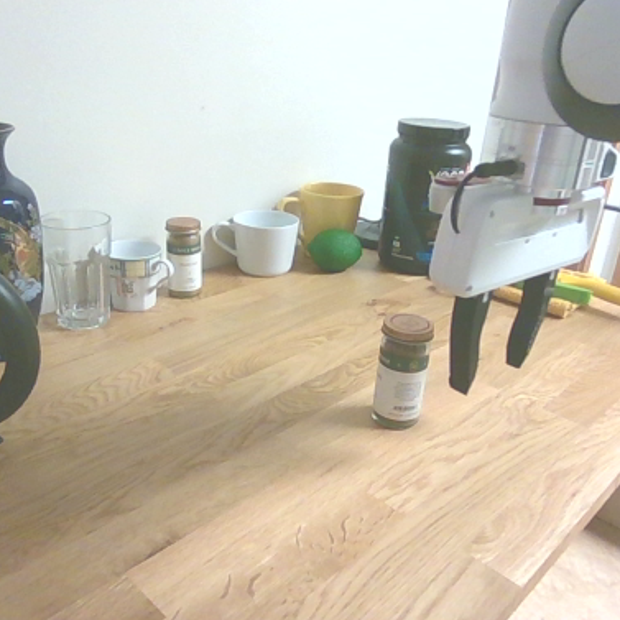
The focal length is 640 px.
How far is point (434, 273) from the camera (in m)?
0.493
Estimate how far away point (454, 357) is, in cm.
55.6
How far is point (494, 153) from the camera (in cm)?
49.8
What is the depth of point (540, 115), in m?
0.467
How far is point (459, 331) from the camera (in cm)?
54.0
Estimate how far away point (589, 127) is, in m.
0.375
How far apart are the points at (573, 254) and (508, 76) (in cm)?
18.1
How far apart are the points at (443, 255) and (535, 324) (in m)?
0.166
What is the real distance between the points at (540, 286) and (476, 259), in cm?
13.4
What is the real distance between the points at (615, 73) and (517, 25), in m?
0.147
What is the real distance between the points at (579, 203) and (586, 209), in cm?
1.2
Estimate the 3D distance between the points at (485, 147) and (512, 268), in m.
0.099
